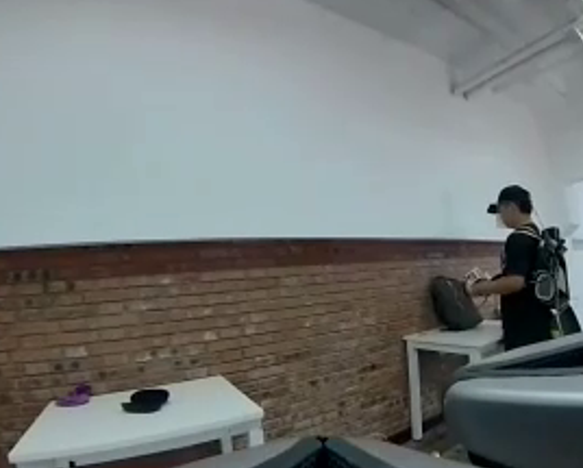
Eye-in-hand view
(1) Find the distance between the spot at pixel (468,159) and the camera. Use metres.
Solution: Around 2.583 m
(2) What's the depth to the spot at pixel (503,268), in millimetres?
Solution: Around 1655 mm
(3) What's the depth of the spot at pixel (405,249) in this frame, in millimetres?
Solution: Around 2246 mm
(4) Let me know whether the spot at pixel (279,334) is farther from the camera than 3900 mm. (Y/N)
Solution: N
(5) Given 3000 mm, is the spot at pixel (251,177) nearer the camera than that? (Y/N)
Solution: Y
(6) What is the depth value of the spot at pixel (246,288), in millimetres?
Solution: Around 1696 mm
